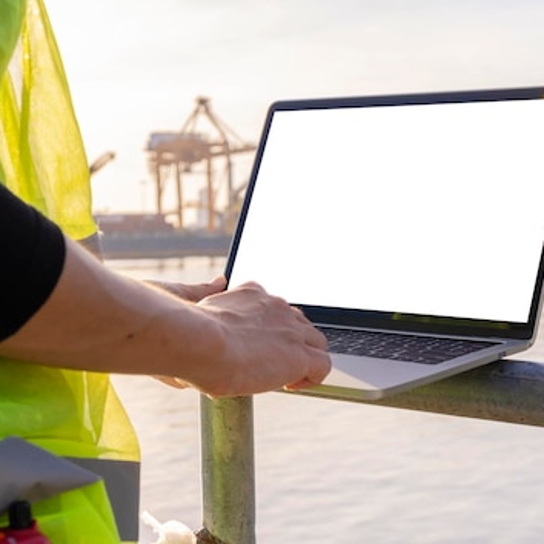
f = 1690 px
depth of the laptop keyboard Roughly 138 cm.
